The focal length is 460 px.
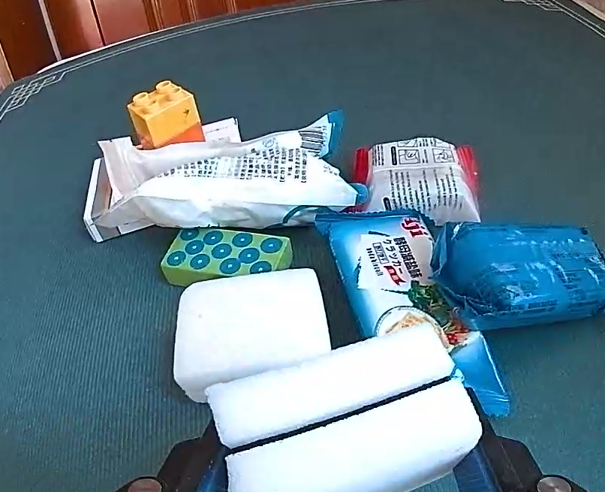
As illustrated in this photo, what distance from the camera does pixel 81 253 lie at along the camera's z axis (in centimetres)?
26.2

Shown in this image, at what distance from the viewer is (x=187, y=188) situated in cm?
21.0

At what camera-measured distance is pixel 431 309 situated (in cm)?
17.8

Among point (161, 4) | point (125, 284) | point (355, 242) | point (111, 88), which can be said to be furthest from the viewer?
point (161, 4)

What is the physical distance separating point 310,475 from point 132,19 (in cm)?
110.8

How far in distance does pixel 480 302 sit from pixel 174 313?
0.467ft

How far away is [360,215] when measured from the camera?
8.47 inches

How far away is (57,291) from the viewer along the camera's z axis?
24.3cm

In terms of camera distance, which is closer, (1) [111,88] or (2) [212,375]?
(2) [212,375]

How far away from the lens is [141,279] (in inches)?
9.44

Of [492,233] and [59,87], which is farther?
[59,87]

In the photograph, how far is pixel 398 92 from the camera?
337 mm

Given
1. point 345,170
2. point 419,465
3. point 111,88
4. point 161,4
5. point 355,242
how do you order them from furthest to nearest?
point 161,4 > point 111,88 > point 345,170 > point 355,242 > point 419,465

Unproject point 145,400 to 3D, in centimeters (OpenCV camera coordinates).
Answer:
(-7.1, 6.7, 18.8)

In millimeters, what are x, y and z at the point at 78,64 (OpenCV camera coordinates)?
(-288, -232, 507)

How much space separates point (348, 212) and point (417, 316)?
0.063m

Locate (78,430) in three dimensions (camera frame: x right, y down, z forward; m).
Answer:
(-0.104, 0.081, 0.181)

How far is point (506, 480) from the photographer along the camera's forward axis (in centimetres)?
7.1

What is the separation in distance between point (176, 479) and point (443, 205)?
0.589 ft

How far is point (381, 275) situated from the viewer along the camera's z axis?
0.628ft

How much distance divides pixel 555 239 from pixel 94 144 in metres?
0.342

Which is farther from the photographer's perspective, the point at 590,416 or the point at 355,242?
the point at 355,242

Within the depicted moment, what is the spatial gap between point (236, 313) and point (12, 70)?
90.1cm
